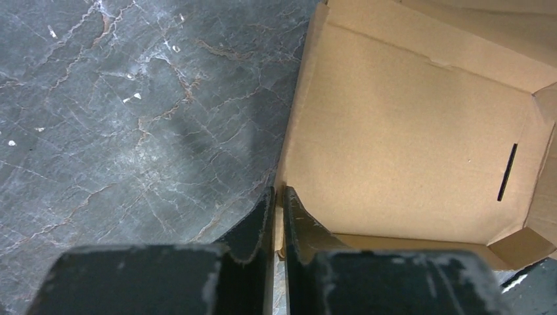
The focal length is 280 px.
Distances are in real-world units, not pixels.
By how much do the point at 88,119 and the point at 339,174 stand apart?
0.15m

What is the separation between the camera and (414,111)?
19.6cm

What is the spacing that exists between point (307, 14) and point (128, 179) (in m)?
0.14

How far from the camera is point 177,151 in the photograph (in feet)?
0.52

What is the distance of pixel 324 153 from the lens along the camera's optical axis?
0.599 feet

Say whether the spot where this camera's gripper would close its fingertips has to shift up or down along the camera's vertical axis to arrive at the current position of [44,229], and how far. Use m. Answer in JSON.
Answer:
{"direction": "down", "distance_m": 0.018}

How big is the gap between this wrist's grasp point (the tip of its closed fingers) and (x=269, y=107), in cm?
5.2

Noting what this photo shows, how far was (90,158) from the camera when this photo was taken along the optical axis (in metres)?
0.15

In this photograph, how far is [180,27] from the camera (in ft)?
0.48

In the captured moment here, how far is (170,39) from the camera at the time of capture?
145 mm

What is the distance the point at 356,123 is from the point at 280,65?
0.06 meters

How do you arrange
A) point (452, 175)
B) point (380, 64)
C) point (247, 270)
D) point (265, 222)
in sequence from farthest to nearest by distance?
1. point (452, 175)
2. point (380, 64)
3. point (265, 222)
4. point (247, 270)

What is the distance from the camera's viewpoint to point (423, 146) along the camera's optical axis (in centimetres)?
20.4

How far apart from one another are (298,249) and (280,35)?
0.13 meters

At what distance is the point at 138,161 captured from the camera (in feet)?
0.50

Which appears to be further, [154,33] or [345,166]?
[345,166]

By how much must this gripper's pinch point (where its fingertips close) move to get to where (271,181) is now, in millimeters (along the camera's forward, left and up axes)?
(28, 5, 4)

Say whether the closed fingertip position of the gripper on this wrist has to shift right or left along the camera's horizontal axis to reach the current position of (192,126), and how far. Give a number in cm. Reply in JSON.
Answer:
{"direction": "left", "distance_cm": 4.8}

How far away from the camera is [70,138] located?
141mm

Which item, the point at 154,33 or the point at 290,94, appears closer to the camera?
the point at 154,33

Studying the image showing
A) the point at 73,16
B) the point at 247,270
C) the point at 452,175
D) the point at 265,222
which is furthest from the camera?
the point at 452,175

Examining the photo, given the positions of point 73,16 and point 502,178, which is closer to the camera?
point 73,16

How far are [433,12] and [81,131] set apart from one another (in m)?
0.21

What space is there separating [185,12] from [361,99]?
0.373 feet

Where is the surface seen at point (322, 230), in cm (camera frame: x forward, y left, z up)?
(9.0, -1.2, -2.3)

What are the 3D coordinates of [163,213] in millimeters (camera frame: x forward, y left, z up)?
(162, 68, -32)

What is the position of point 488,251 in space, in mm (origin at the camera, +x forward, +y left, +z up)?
(243, -178, -80)
